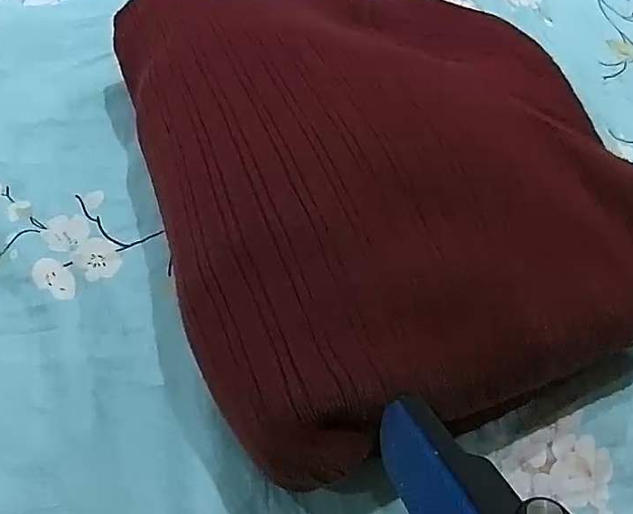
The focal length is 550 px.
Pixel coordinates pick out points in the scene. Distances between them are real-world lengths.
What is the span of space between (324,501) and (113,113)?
23.8 cm

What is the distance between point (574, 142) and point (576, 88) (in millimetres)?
153

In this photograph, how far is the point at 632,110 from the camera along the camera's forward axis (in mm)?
334

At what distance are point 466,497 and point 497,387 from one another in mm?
104

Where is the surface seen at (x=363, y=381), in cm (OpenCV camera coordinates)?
(1.5, 3.6, 16.0)

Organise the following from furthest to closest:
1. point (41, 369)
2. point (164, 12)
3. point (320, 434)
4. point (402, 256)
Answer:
point (164, 12) > point (41, 369) > point (402, 256) > point (320, 434)

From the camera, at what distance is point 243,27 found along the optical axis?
0.776ft

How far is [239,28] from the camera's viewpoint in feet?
0.772

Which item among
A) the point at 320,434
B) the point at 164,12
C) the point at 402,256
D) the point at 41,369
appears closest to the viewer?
the point at 320,434

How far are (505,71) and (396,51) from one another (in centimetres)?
6.3

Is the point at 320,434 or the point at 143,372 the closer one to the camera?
the point at 320,434

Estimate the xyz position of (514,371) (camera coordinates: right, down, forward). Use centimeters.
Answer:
(7.1, 3.9, 18.2)

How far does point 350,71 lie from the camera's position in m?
0.224

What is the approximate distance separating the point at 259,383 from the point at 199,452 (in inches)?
2.40

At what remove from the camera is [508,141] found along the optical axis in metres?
0.215

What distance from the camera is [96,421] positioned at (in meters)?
0.197

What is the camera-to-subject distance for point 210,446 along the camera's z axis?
19.7cm

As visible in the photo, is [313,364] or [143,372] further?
[143,372]

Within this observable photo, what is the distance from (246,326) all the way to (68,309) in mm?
107

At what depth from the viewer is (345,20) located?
276 mm

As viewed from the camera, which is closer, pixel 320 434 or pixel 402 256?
pixel 320 434

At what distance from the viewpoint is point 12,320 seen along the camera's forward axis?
21.7 centimetres

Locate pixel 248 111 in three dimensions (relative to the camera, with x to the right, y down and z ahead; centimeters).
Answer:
(-2.5, -5.5, 20.4)
